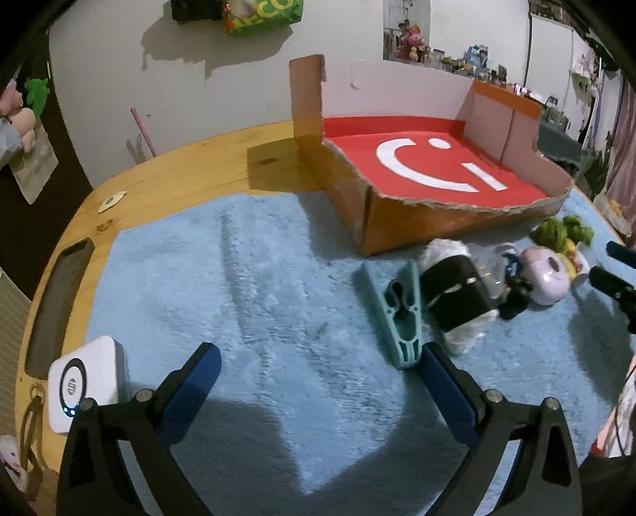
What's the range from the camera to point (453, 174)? ~21.3 centimetres
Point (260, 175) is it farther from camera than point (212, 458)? Yes
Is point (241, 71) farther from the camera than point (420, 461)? Yes
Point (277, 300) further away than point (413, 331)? Yes
